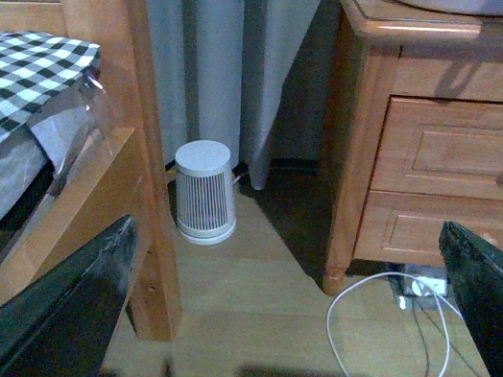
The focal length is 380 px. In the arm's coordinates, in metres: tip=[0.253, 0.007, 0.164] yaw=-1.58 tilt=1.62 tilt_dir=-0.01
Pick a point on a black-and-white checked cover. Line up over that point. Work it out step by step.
Black-and-white checked cover: pixel (5, 75)
Spot straight below the gripper: below the image
Gap right in the image ~ -0.178 m
Gap up in the image ~ 0.174 m
Image right, in the arm's axes = (cos(yaw), sin(yaw)) = (cos(-1.58), sin(-1.58)) = (-0.009, -1.000)
Image up, in the arm's axes = (-sin(yaw), cos(yaw)) = (1.000, -0.009)
Move = gap right * image right + gap up * image up = -0.178 * (-0.009, -1.000) + 0.174 * (1.000, -0.009) = (0.176, 0.176) m
New position = tip + move = (0.253, 0.007) + (0.176, 0.176) = (0.429, 0.183) m
Length of the move = sqrt(0.176**2 + 0.176**2) = 0.249 m
Already lined up (within 0.02 m)? 0.249 >= 0.02, so no
